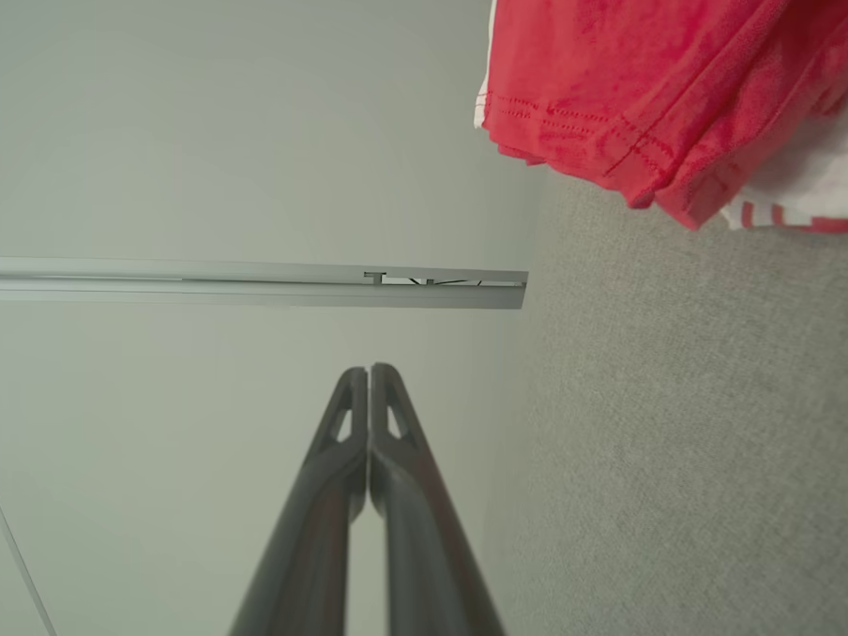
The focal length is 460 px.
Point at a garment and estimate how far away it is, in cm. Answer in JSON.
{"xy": [668, 62], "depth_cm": 13.8}
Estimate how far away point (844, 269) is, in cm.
13.0
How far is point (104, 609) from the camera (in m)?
1.027
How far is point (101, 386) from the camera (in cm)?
80.8
